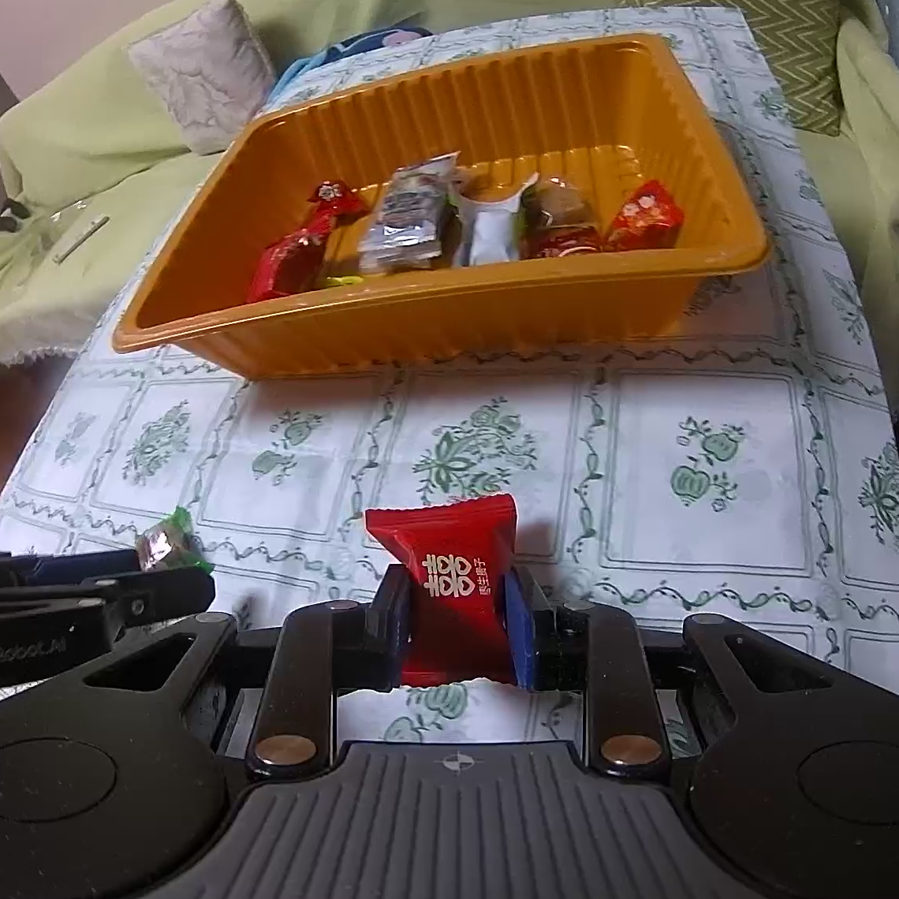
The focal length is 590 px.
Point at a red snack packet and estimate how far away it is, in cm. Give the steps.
Location: (456, 550)
Endpoints: (439, 506), (459, 680)
Span in the image = √((459 − 439)² + (680 − 506)²) = 175 px
True span ≈ 4.3 cm
Distance = focal length × true span ÷ span in the image = 590 × 4.3 ÷ 175 = 14.5 cm
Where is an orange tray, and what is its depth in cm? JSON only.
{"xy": [609, 116], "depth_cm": 30.6}
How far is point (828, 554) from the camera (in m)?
0.172
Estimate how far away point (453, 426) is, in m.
0.238
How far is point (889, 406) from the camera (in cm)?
82.2
